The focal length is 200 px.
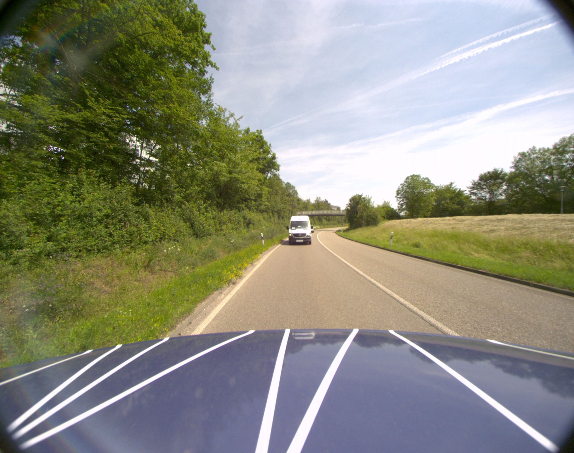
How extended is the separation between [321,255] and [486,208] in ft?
160

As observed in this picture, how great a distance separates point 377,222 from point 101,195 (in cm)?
3509

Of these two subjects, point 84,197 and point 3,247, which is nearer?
point 3,247

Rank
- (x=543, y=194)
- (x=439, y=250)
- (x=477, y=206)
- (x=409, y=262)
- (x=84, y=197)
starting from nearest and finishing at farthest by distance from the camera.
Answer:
(x=84, y=197), (x=409, y=262), (x=439, y=250), (x=543, y=194), (x=477, y=206)

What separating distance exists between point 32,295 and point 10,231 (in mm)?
1925

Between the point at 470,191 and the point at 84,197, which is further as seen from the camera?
the point at 470,191

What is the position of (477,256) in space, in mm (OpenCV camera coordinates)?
(8432, 1224, 8974)

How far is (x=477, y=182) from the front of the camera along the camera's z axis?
1613 inches

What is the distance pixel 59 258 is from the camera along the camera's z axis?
485 centimetres

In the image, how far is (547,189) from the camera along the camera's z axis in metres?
27.1

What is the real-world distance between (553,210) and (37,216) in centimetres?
4858

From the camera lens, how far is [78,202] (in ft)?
18.0

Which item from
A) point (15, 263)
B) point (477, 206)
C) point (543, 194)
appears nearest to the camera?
point (15, 263)

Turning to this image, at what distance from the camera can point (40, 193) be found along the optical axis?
4724 millimetres

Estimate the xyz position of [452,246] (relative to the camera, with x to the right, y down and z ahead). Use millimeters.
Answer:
(9565, 1006, 11725)

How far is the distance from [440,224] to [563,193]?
21.9 metres

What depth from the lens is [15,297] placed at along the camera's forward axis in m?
3.45

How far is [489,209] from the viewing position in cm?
3992

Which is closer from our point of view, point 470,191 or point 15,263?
point 15,263

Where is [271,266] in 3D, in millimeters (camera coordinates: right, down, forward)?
(-709, 1623, 8715)

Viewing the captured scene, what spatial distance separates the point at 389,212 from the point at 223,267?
46.7m

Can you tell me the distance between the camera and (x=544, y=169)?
28.2 m

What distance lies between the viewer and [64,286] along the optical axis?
14.0ft
